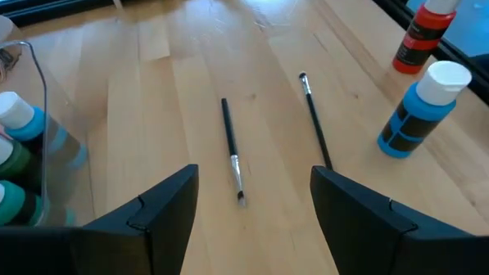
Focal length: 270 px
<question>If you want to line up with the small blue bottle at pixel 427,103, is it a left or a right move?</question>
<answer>Right, as far as I can tell.</answer>
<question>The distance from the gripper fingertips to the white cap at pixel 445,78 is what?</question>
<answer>The white cap at pixel 445,78 is 17cm away.</answer>
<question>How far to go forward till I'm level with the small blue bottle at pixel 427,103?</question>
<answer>Looks like 10cm.</answer>
